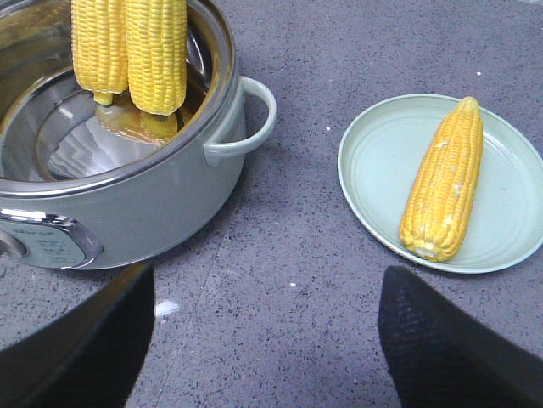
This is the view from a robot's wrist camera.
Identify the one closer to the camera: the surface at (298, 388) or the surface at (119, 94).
The surface at (298, 388)
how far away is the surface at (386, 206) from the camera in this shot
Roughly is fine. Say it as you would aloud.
Three hundred ninety-seven millimetres
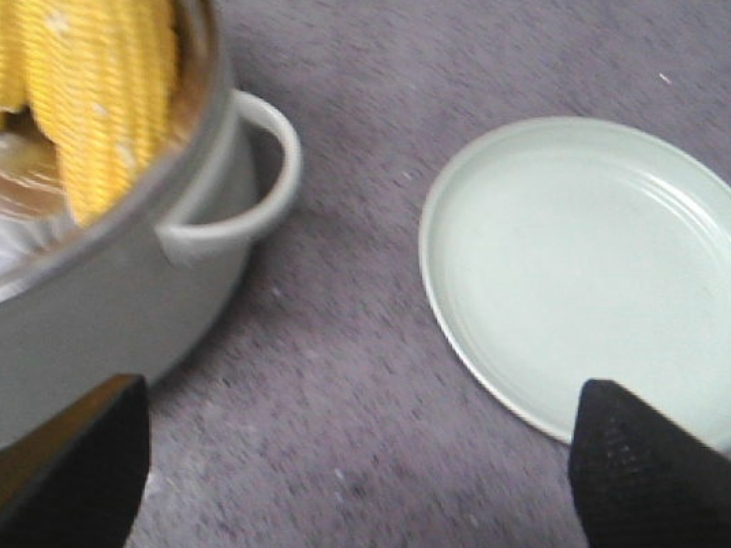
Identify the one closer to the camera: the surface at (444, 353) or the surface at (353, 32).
The surface at (444, 353)
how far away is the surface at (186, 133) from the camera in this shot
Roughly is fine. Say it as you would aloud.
Two hundred forty-nine millimetres
